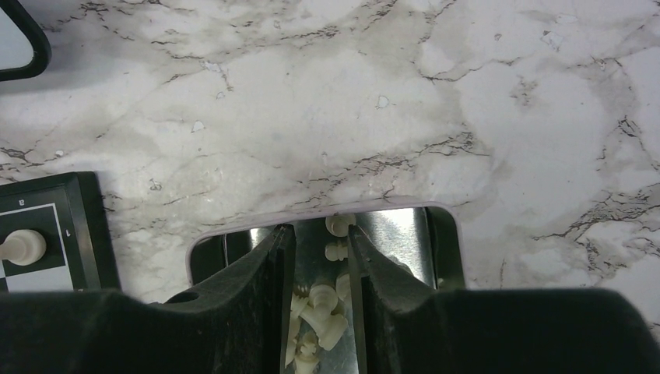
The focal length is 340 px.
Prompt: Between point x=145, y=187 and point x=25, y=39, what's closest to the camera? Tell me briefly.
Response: Point x=25, y=39.

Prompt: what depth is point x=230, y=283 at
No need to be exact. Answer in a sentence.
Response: The camera is 3 inches from point x=230, y=283.

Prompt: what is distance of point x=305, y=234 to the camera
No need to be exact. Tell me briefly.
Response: 7 inches, roughly.

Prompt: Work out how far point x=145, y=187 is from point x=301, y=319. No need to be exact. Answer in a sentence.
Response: The distance is about 4 inches.

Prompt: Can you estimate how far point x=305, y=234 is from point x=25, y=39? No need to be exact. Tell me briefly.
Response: Straight line: 6 inches.

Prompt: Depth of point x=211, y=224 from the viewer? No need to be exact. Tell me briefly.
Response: 7 inches, roughly.

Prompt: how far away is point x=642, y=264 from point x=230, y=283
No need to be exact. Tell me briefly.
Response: ~9 inches

